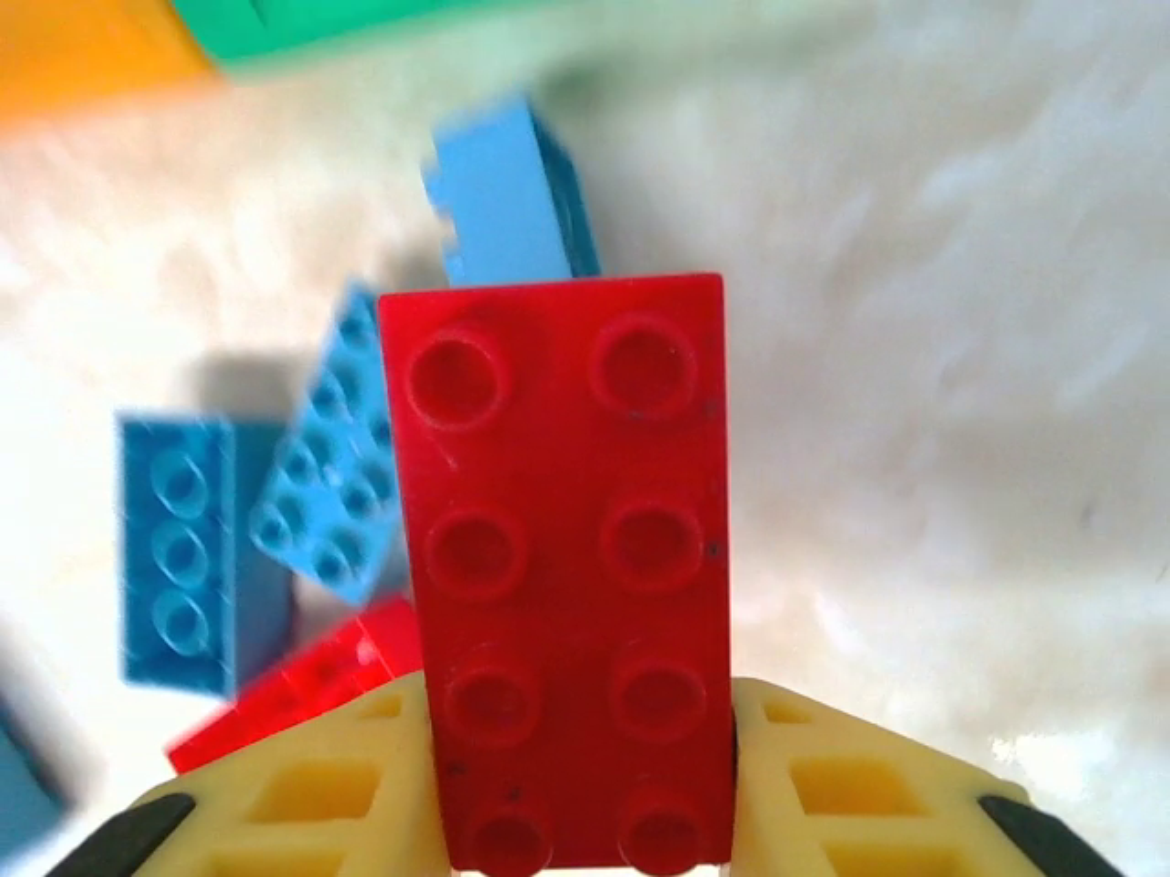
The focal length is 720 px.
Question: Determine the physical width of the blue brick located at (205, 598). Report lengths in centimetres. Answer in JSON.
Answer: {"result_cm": 3.3}

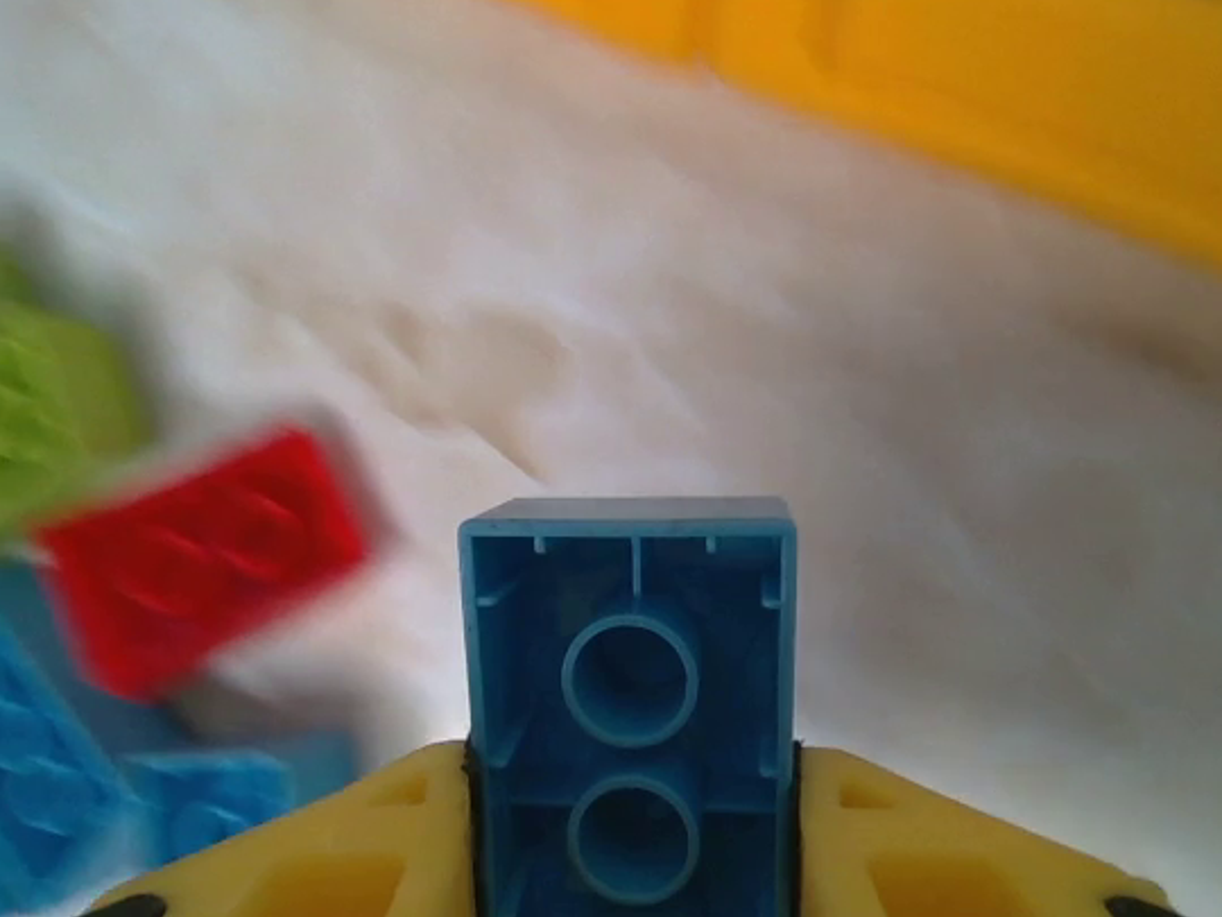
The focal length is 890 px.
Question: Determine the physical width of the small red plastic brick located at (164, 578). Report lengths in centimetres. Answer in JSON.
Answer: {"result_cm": 3.0}

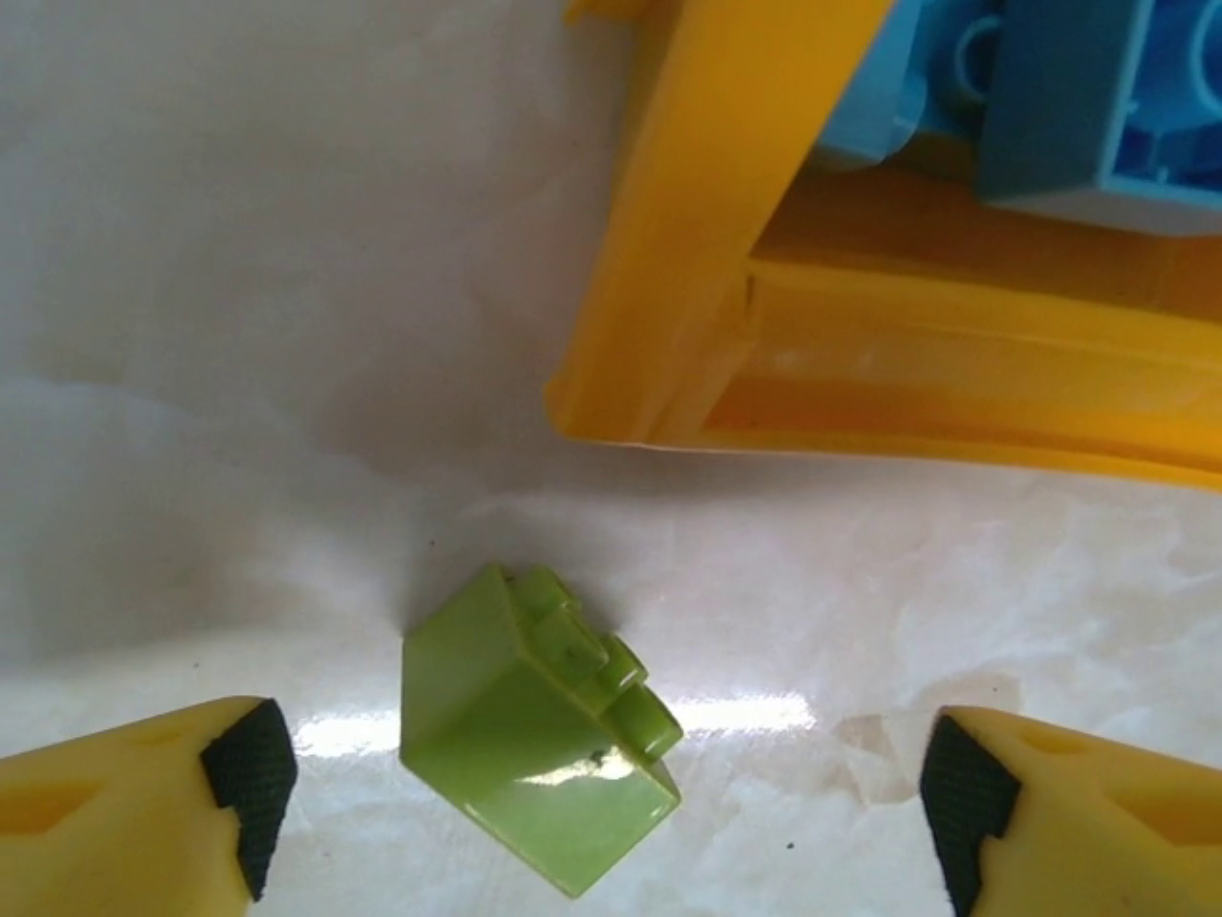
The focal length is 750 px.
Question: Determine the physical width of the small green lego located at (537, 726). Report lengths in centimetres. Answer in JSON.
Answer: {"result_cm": 3.0}

